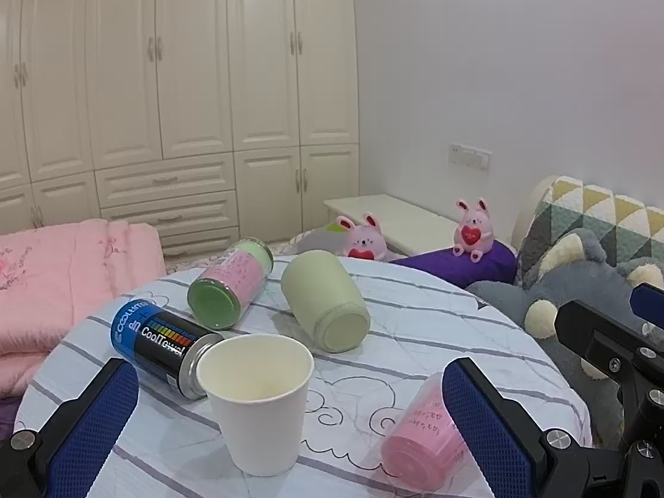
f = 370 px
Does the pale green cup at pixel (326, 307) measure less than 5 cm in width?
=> No
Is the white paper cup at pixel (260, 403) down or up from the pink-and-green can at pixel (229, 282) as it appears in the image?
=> Down
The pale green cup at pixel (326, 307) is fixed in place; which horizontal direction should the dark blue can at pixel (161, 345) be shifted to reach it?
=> Right
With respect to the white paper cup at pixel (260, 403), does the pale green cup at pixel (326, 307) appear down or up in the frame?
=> Up
